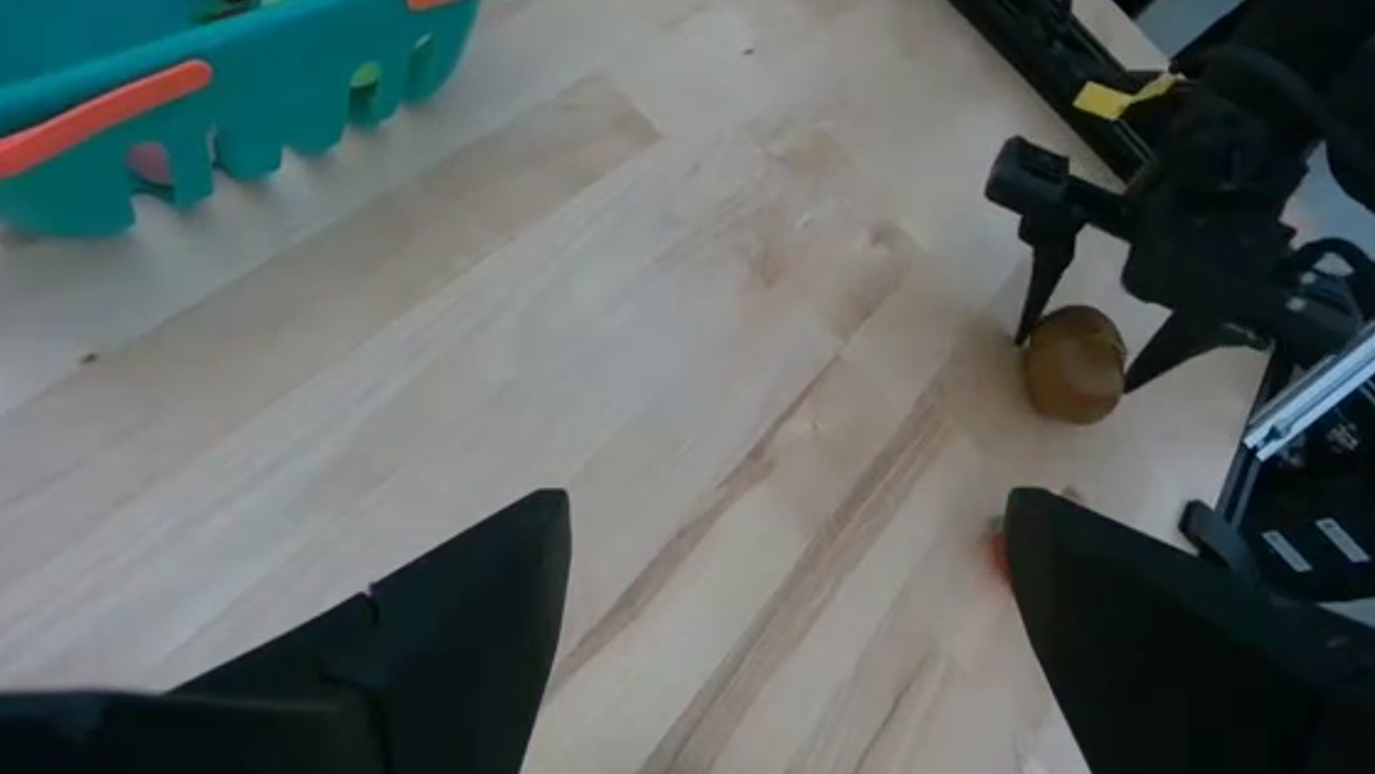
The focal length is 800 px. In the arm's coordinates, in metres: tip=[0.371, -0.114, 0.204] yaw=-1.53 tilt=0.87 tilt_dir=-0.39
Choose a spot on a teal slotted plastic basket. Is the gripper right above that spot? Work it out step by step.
Teal slotted plastic basket: at (82, 72)
Going straight down, the gripper lands at: (492, 663)
Offset right in the image ≈ -0.137 m
Offset up in the image ≈ 0.130 m
Image right, in the arm's axes = (cos(yaw), sin(yaw)) = (cos(-1.53), sin(-1.53)) = (0.041, -0.999)
Image up, in the arm's axes = (-sin(yaw), cos(yaw)) = (0.999, 0.041)
Move = offset right · image right + offset up · image up = -0.137 · (0.041, -0.999) + 0.130 · (0.999, 0.041) = (0.124, 0.142) m
Target = tip + move = (0.371, -0.114) + (0.124, 0.142) = (0.495, 0.028) m
Length of the move = √(0.124² + 0.142²) = 0.189 m
Lined up (within 0.02 m)? 0.189 ≥ 0.02, so no
